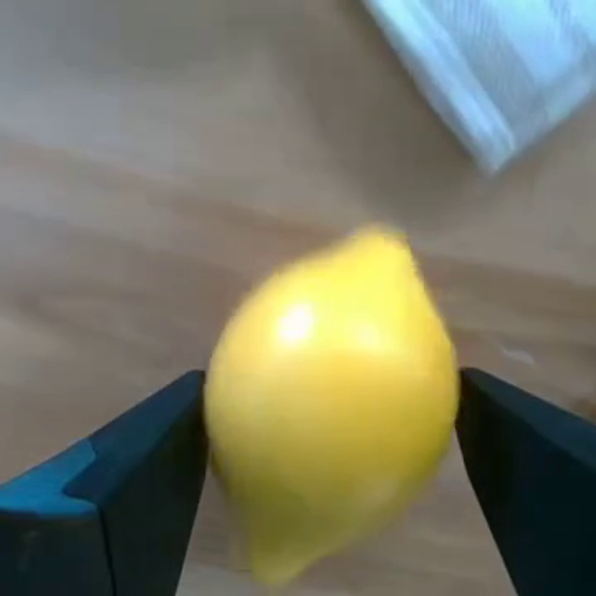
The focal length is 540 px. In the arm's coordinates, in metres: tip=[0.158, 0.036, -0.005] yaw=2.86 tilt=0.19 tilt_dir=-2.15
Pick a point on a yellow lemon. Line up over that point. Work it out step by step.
Yellow lemon: pixel (331, 383)
Spot straight below the gripper: (336, 391)
Gap right in the picture ~ -0.005 m
Gap up in the picture ~ 0.012 m
Picture right, in the arm's axes = (cos(yaw), sin(yaw)) = (cos(2.86), sin(2.86)) = (-0.961, 0.278)
Picture up, in the arm's axes = (-sin(yaw), cos(yaw)) = (-0.278, -0.961)
Move = gap right * picture right + gap up * picture up = -0.005 * (-0.961, 0.278) + 0.012 * (-0.278, -0.961) = (0.001, -0.013) m
New position = tip + move = (0.158, 0.036) + (0.001, -0.013) = (0.159, 0.023) m
Distance to move = sqrt(0.001**2 + (-0.013)**2) = 0.013 m
Already lined up (within 0.02 m)? 0.013 < 0.02, so yes
